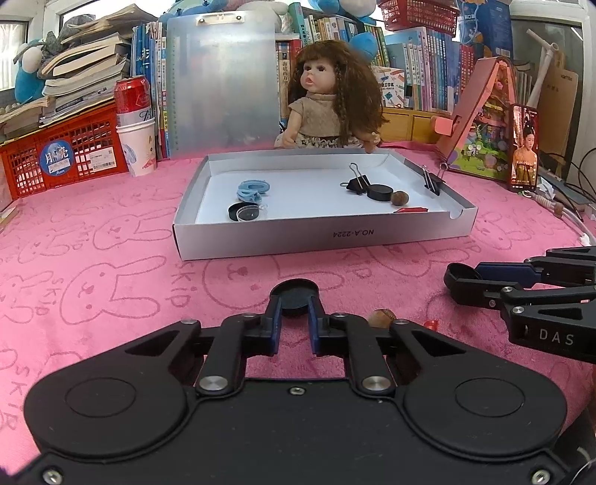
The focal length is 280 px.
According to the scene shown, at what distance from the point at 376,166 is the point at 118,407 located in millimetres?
465

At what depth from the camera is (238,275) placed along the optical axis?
0.21m

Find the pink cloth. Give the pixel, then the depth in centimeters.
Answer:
(112, 231), 27.2 centimeters

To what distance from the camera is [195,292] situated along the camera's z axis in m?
0.20

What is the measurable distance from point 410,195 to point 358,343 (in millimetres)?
310

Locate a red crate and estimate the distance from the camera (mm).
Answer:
(67, 153), 421 mm

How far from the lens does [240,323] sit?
0.315 feet

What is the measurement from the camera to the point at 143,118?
15.65 inches

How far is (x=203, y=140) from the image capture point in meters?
0.51

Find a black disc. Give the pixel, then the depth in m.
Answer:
(380, 193), 0.329 m

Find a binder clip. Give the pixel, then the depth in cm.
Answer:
(358, 182), 35.2 cm

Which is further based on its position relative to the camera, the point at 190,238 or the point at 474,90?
the point at 474,90

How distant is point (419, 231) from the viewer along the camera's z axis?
0.826ft

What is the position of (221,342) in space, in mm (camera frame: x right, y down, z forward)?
(-24, 33, 80)

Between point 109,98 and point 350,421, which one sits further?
point 109,98

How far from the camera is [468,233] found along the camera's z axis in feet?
0.89

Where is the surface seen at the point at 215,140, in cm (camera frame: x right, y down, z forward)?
(-16.1, -18.8, 51.6)

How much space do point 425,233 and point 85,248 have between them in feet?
1.18

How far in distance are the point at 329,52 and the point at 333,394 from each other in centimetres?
48.7

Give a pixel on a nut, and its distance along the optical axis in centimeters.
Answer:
[399,197], 31.4 centimeters

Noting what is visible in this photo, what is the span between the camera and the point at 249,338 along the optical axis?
94mm

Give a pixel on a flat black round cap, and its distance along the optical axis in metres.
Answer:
(294,293), 0.185 metres

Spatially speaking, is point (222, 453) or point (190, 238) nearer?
point (222, 453)
